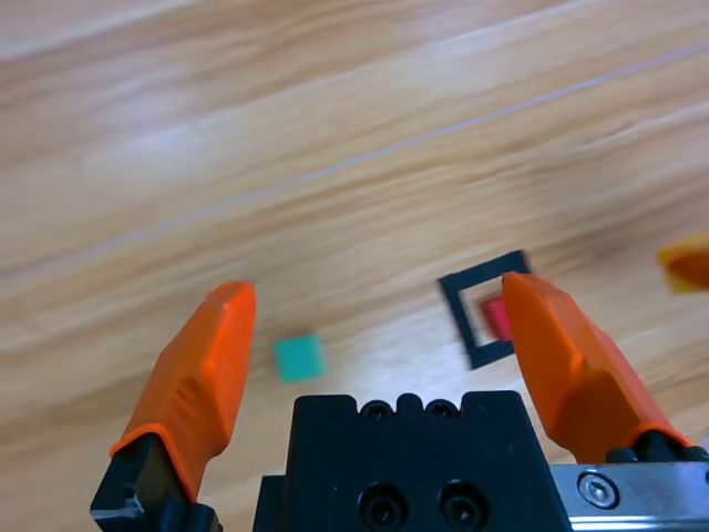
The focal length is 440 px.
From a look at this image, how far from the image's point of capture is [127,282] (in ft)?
1.530

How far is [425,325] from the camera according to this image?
46.6 centimetres

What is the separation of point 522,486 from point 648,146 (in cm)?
55.5

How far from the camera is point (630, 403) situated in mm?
86

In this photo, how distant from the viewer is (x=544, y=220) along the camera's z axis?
0.480 m

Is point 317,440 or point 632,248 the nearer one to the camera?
point 317,440

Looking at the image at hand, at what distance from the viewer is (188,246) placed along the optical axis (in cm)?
47.1

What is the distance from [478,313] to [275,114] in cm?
31.4

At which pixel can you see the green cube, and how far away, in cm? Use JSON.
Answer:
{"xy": [300, 357], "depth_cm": 41.9}

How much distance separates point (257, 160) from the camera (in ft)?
1.586

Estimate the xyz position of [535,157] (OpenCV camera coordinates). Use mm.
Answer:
(205, -125, 488)

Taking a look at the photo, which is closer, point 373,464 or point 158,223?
point 373,464

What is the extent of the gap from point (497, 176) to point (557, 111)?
0.349ft

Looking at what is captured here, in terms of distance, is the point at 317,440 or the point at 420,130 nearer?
the point at 317,440

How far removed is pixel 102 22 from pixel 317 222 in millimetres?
345

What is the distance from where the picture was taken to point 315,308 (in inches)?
18.34

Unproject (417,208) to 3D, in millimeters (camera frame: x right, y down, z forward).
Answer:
(70, -66, 480)

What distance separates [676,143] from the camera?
0.492m
